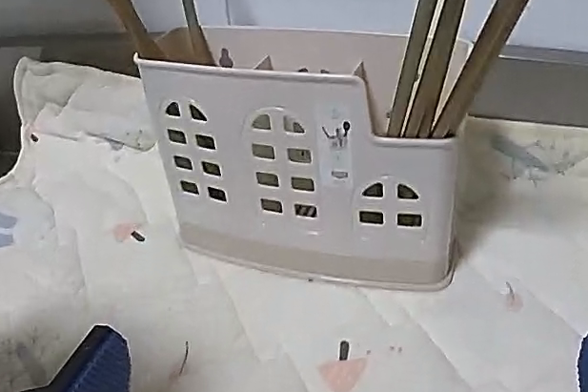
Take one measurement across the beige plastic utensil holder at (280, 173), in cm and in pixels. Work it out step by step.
Actual size ≈ 15.3 cm
Edges: (289, 273), (301, 31)
Size in pixels = √((301 - 289)² + (273 - 31)²) = 242 px
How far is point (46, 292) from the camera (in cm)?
35.7
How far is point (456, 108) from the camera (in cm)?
28.5
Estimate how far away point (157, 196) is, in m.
0.447
